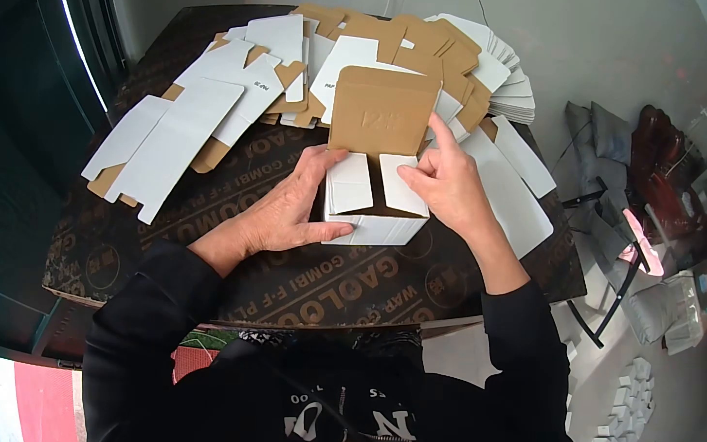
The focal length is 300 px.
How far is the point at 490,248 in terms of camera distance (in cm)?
28.6

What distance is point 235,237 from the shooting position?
0.297 metres

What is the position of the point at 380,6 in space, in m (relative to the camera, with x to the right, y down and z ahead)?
(0.096, -0.729, 0.826)

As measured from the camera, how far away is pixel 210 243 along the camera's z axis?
0.952 feet

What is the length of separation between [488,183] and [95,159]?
2.081 ft

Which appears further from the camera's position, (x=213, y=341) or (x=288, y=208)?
(x=213, y=341)

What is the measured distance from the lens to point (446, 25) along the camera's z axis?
1.496 feet

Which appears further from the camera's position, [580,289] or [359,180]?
[580,289]

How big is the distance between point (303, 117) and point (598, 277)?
1.953 m

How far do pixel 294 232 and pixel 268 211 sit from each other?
35 mm

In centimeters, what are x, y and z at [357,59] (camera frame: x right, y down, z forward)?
(0.7, -26.3, 43.9)

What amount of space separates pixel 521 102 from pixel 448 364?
89.4 cm

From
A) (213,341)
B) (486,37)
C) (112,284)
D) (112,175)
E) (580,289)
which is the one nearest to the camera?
(112,284)

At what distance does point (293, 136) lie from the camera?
0.442m

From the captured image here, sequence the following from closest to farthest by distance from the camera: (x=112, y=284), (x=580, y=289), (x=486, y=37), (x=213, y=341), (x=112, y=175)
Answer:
(x=112, y=284)
(x=112, y=175)
(x=580, y=289)
(x=486, y=37)
(x=213, y=341)

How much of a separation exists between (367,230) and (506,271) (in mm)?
165

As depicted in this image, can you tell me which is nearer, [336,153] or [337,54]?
[336,153]

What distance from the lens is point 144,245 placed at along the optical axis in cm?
31.3

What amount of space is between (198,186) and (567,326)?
169.5 centimetres

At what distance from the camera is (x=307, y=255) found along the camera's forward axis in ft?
1.203

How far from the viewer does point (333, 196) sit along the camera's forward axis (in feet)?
1.052

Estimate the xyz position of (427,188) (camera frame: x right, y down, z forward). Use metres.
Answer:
(0.077, -0.034, 0.306)

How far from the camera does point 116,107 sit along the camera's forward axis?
1.298ft
